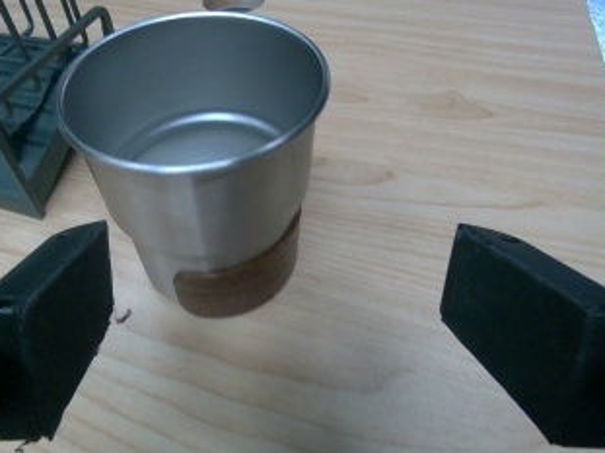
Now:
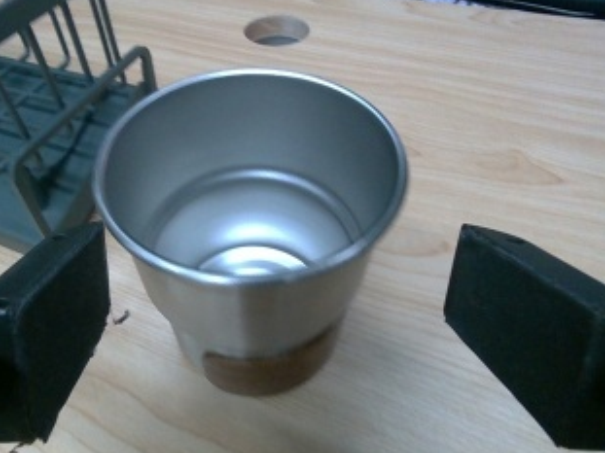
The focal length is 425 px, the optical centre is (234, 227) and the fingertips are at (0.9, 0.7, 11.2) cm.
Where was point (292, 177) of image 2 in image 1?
[241, 117]
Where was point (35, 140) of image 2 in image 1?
[5, 87]
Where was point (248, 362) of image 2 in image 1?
[213, 274]
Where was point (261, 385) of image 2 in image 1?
[231, 301]
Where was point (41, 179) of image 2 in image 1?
[14, 135]
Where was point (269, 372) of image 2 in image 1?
[235, 283]
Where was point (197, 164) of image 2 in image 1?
[155, 107]
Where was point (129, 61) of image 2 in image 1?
[89, 20]
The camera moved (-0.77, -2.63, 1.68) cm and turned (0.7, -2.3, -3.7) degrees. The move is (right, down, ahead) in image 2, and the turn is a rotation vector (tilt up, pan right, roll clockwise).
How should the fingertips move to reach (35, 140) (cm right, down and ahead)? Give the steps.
Same point in image 1: (5, 87)
Lens distortion: small
With the camera's turn undone = (5, 87) rotated by (-0.7, 2.3, 3.7) degrees = (36, 82)
Disparity in y = 82 − 140 = -58 px
Pixels from centre = 82 − 227 = -145 px
Depth = (focal length × move down − pixels from centre × move ahead) ÷ disparity = (425 × (-2.63) − (-145) × 1.68) ÷ (-58) = (-1117.75 − (-243.6)) ÷ (-58) = -874.15 ÷ (-58) = 15.1 cm
Right of the camera = (x − centre x) × depth ÷ focal length = (35 − 234) × 15.1 ÷ 425 = -7.1 cm
Down from the camera = (y − centre y) × depth ÷ focal length = (140 − 227) × 15.1 ÷ 425 = -3.1 cm
Offset = (right, down, depth) − fingertips = (-7.1, -3.1, 15.1) − (0.9, 0.7, 11.2) = (-8.0, -3.8, 3.9) cm
Would closing now pinch that exact spot? no
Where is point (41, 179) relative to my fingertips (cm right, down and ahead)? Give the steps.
Same point in image 1: (14, 135)
Lens distortion: small
With the camera's turn undone = (14, 135) rotated by (-0.7, 2.3, 3.7) degrees = (42, 129)
Disparity in y = 129 − 179 = -50 px
Pixels from centre = 129 − 227 = -98 px
Depth = (focal length × move down − pixels from centre × move ahead) ÷ disparity = (425 × (-2.63) − (-98) × 1.68) ÷ (-50) = (-1117.75 − (-164.64)) ÷ (-50) = -953.11 ÷ (-50) = 19.1 cm
Right of the camera = (x − centre x) × depth ÷ focal length = (41 − 234) × 19.1 ÷ 425 = -8.7 cm
Down from the camera = (y − centre y) × depth ÷ focal length = (179 − 227) × 19.1 ÷ 425 = -2.2 cm
Offset = (right, down, depth) − fingertips = (-8.7, -2.2, 19.1) − (0.9, 0.7, 11.2) = (-9.6, -2.9, 7.9) cm
Would closing now pinch that exact spot? no
